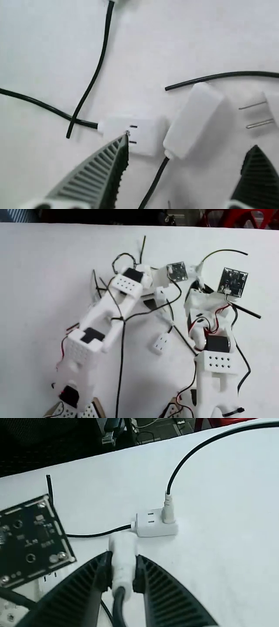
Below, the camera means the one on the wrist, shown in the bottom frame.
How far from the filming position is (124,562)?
4.99 inches

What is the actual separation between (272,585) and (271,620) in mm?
34

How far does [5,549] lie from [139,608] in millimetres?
155

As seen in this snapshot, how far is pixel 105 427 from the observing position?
0.538 meters

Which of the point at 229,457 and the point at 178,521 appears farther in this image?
the point at 229,457

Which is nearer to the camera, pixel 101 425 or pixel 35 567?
pixel 35 567

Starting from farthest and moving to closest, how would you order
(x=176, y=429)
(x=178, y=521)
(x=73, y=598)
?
(x=176, y=429) > (x=178, y=521) > (x=73, y=598)

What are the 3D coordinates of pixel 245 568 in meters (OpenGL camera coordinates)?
(0.107, -0.047, -0.258)

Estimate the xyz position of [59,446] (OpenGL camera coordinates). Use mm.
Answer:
(-171, 161, -530)

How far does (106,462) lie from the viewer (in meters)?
0.400

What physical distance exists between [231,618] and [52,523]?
18.5 centimetres

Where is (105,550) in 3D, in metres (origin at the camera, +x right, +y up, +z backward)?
(-0.041, -0.033, -0.299)

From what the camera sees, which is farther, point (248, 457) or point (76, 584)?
point (248, 457)

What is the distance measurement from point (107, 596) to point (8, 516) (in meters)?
0.158

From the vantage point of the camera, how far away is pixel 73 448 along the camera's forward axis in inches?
21.29

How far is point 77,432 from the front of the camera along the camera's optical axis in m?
0.525

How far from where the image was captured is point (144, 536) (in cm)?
29.8

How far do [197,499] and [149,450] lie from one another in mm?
127

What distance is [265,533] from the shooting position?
27.9 cm

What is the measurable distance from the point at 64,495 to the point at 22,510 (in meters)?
0.242

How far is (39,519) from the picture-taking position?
135 millimetres

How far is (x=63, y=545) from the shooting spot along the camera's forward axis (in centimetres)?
13.5

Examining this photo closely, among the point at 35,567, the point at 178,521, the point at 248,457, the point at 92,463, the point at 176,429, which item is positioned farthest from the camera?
the point at 176,429
